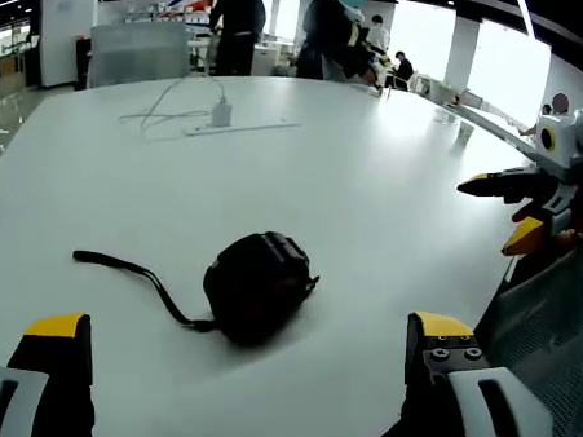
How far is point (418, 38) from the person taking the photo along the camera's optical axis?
184.23 inches

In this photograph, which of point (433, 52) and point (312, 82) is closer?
point (312, 82)

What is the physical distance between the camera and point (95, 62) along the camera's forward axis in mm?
755

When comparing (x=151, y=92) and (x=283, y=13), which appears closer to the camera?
(x=151, y=92)

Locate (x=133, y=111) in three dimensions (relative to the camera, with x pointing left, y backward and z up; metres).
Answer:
(0.409, -0.588, 0.274)

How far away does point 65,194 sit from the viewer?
305 millimetres

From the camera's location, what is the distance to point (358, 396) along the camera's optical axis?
0.199m

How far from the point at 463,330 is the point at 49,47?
5696 mm

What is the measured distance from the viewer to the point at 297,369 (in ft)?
0.700

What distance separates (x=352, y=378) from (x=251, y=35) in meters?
2.862

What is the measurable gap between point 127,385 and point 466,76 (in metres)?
6.156

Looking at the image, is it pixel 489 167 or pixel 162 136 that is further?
pixel 489 167

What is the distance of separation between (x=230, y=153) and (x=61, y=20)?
533.1 centimetres

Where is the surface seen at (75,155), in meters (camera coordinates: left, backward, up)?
(0.404, -0.387, 0.109)

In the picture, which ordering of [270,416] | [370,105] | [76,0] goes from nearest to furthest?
[270,416], [370,105], [76,0]

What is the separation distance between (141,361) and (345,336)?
0.613ft

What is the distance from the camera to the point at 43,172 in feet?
1.075

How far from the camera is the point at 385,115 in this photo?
0.971 meters

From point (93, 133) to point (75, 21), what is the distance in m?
5.081

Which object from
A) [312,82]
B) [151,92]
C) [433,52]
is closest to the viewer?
[151,92]

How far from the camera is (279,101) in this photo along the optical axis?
0.827 m

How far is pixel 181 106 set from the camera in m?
0.663

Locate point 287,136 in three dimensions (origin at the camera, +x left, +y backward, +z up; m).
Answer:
(0.007, -0.598, 0.185)
